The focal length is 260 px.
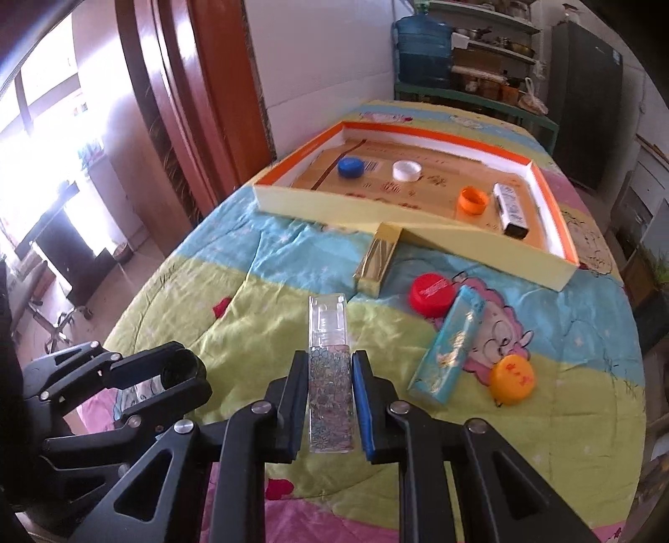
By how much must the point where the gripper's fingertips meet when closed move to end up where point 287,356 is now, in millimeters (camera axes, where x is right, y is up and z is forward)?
(-29, -4, 23)

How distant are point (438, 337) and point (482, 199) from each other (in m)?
0.168

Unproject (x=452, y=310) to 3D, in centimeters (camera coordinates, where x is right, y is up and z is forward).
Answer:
(7.5, -1.2, 14.9)

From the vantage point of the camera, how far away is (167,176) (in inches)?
15.49

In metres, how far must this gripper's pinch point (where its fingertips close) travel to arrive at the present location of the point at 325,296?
0.035

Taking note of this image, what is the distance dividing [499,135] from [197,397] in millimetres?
667

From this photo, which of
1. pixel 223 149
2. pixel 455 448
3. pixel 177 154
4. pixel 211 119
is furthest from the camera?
pixel 177 154

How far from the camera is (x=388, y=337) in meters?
0.153

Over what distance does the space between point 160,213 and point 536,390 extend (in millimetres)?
748

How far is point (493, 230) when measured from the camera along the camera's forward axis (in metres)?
0.204

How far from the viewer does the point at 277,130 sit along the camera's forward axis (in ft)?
1.161

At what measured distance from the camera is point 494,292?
0.163m

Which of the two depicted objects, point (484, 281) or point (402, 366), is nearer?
point (402, 366)

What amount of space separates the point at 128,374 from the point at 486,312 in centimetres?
23.8

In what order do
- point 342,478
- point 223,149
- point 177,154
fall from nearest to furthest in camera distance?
1. point 342,478
2. point 223,149
3. point 177,154

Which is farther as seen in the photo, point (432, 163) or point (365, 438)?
point (432, 163)

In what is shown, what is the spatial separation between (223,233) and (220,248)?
25 mm

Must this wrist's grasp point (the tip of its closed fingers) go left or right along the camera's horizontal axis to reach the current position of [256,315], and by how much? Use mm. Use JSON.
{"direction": "left", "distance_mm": 54}

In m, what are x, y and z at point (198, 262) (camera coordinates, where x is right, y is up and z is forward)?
(-0.125, 0.027, 0.215)

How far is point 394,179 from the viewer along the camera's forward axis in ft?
0.846

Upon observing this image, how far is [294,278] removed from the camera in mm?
191

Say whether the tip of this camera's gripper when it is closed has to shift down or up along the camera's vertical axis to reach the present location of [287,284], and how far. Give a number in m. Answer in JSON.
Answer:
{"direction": "up", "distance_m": 0.042}

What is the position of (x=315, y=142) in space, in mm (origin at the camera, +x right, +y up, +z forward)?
(-22, 198, 298)

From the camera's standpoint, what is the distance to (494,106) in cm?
74.3

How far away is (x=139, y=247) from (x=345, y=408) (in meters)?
1.612

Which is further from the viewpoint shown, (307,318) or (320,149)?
(320,149)

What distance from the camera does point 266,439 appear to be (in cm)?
6.8
